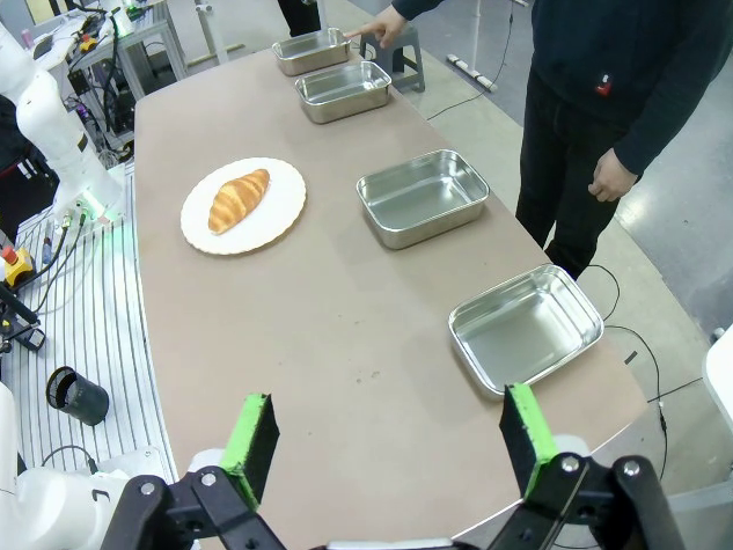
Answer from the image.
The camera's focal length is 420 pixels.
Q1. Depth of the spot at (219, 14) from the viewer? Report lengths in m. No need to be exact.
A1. 2.86 m

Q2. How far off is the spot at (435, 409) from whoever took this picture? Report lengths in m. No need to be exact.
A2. 0.48 m

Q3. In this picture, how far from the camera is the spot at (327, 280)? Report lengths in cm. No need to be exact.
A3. 60 cm

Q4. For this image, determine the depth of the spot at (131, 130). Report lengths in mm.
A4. 2164 mm

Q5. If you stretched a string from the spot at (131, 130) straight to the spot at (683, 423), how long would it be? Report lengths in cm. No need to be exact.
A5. 314 cm

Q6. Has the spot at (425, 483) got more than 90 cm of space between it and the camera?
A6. nope

